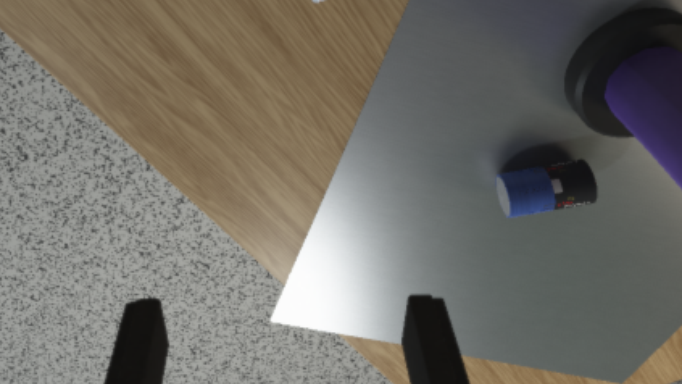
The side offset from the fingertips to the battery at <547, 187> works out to 193 mm right.
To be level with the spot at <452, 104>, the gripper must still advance 254 mm.
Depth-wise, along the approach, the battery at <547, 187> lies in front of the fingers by 227 mm.
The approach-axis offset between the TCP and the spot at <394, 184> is 255 mm.
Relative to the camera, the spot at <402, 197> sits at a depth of 452 mm.
